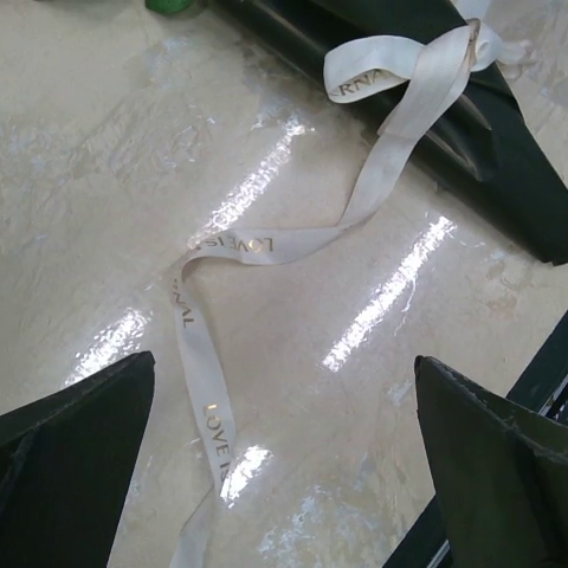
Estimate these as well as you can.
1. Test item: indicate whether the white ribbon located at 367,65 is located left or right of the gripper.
Right, I think.
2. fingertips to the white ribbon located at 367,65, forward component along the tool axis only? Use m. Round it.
About 0.18 metres.
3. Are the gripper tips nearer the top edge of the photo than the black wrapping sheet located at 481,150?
No.
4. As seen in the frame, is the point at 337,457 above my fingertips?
No.
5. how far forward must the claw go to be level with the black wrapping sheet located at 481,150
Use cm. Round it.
It's 18 centimetres.
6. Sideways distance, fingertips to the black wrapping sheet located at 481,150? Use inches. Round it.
Looks like 5 inches to the right.
